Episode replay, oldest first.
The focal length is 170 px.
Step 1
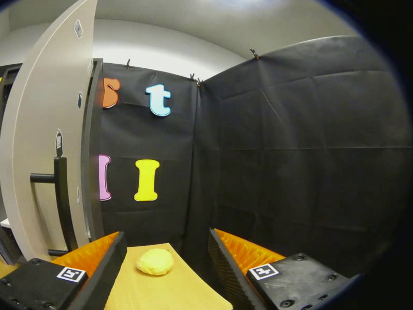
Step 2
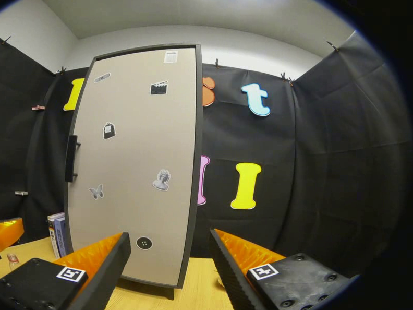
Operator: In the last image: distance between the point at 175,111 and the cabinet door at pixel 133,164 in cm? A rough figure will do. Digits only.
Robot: 17
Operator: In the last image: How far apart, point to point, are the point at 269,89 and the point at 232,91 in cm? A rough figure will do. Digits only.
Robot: 28
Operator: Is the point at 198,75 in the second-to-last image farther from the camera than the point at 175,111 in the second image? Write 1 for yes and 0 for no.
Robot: 1
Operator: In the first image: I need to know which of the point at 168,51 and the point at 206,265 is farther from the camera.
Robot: point at 168,51
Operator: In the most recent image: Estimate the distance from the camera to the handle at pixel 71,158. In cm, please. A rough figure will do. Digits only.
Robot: 31
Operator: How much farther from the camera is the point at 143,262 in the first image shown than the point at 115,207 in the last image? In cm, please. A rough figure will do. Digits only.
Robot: 18
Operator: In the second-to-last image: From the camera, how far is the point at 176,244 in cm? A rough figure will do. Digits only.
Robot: 108
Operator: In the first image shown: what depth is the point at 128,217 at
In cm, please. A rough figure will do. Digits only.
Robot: 87
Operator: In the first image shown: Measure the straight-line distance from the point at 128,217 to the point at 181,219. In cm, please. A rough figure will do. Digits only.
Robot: 38
